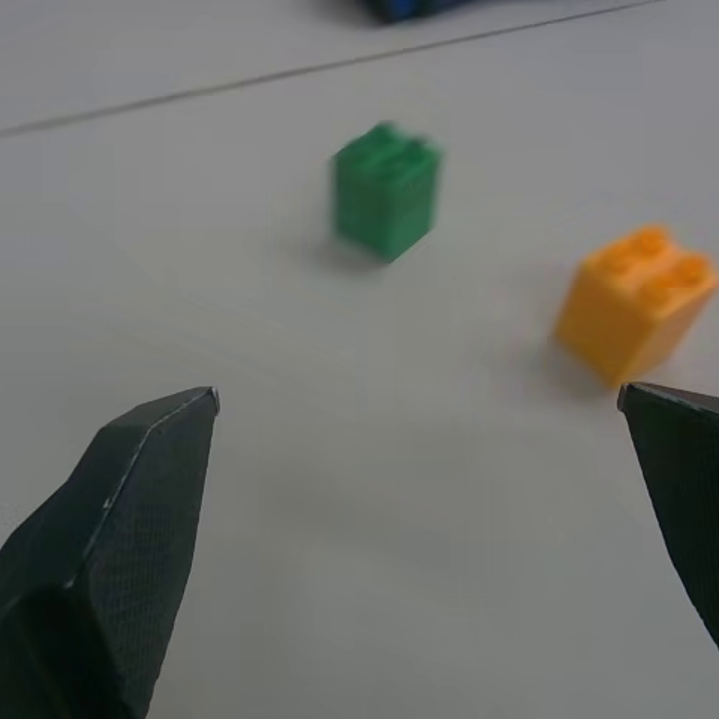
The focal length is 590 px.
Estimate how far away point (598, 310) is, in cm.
16.9
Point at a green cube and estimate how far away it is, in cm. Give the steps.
Position in the image: (385, 189)
Endpoints: (375, 257), (391, 123)
Apparent span = √((391 - 375)² + (257 - 123)²) = 135 px
Real span ≈ 4.8 cm
Depth = focal length · real span / apparent span = 590 · 4.8 / 135 = 21.0 cm
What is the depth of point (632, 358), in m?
0.164
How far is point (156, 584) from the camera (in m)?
0.070
